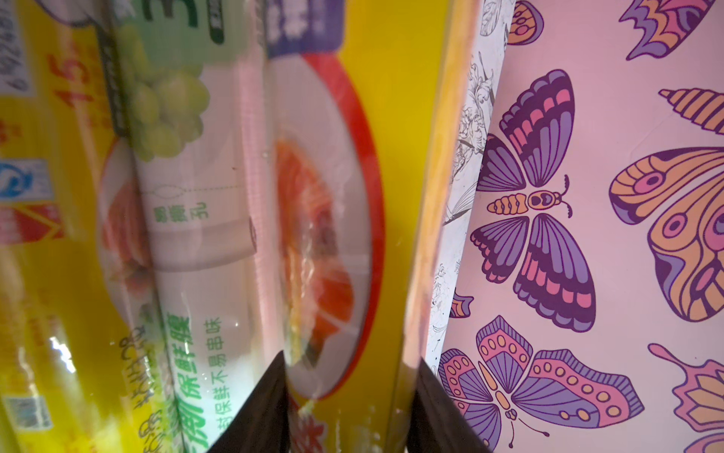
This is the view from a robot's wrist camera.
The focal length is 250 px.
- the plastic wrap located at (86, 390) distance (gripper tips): 80 millimetres
